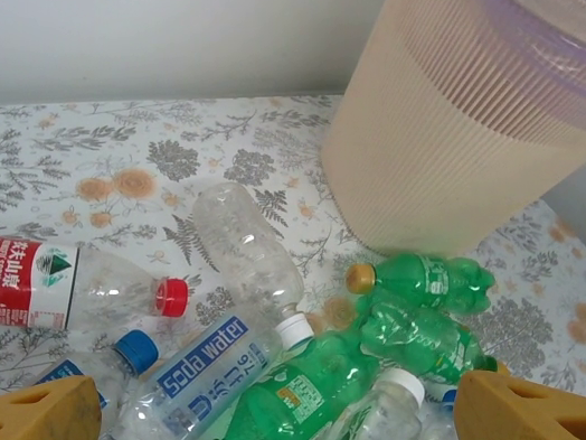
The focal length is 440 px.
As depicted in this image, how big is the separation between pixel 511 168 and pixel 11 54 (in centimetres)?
52.3

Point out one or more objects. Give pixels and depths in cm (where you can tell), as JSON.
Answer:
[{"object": "bin", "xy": [452, 131], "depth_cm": 38.9}, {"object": "green bottle", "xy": [306, 394], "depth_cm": 31.5}, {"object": "white-capped clear bottle", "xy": [379, 433]}, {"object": "soda water bottle", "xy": [195, 380]}]

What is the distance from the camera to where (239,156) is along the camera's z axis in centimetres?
53.4

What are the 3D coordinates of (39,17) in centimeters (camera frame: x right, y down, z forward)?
(-26.7, -21.3, 45.1)

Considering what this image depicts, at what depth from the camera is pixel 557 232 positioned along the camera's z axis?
2.256 ft

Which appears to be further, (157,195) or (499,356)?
(499,356)

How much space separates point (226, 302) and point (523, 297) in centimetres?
38.7

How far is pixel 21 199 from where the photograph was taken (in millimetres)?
391

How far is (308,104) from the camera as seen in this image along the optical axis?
0.656 m

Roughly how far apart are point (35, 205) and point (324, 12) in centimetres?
46.4

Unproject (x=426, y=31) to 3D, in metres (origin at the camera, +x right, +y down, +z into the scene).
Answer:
(0.112, -0.159, 0.381)

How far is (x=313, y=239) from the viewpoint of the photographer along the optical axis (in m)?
0.495

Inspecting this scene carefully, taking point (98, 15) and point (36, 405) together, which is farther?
point (98, 15)

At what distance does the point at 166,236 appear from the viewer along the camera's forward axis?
1.397 feet

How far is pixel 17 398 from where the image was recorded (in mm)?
77

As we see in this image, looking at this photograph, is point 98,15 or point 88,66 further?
point 88,66

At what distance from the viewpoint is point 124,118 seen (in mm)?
503
